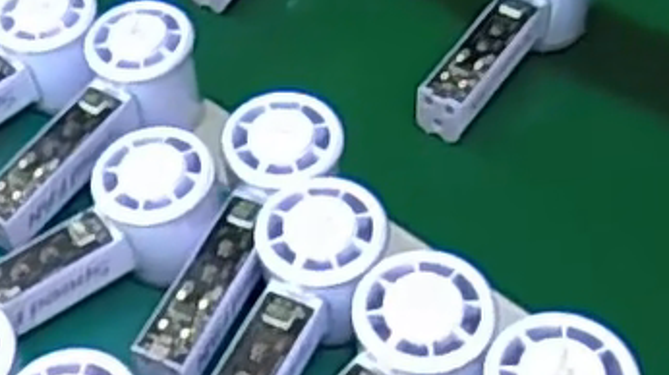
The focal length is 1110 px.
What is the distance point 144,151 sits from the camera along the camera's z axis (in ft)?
1.706

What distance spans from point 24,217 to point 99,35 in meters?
0.110

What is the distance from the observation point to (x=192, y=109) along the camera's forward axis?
61.0 cm

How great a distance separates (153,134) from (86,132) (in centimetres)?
5.0

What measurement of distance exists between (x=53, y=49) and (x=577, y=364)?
320 millimetres

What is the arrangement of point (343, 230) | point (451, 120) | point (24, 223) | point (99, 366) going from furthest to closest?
point (451, 120)
point (24, 223)
point (343, 230)
point (99, 366)

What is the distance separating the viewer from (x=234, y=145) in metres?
0.530

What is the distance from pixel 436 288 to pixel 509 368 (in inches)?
1.77

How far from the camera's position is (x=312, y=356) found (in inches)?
19.61

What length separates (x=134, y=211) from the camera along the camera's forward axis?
0.499m

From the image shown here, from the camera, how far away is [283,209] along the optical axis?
499 millimetres

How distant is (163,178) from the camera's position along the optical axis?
0.508 m

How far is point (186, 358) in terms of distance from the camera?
47.8cm

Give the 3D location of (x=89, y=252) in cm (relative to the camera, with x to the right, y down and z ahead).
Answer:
(-11.3, 3.0, 50.8)

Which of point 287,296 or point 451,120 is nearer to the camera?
point 287,296

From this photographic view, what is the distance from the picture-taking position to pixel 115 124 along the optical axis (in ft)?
1.888

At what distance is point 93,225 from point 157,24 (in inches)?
5.09

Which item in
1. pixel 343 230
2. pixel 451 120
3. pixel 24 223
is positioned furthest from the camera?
pixel 451 120

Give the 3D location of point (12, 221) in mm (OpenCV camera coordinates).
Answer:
(-158, 17, 534)

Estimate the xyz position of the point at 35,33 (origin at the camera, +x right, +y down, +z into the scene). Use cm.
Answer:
(-16.1, -8.3, 58.3)

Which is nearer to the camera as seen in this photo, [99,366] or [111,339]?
[99,366]

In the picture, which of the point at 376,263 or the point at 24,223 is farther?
the point at 24,223

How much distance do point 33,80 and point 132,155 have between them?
11.5 cm
